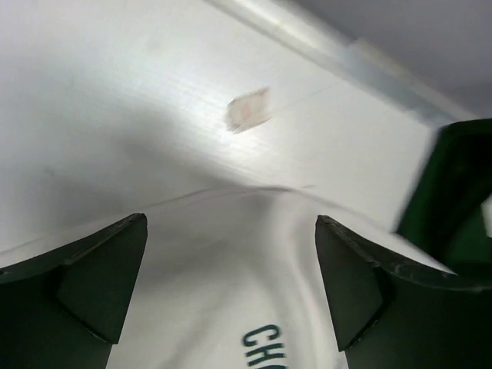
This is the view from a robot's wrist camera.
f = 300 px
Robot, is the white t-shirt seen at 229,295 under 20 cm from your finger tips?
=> yes
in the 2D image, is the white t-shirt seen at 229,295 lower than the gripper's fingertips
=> yes
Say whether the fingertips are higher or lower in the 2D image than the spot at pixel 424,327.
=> higher
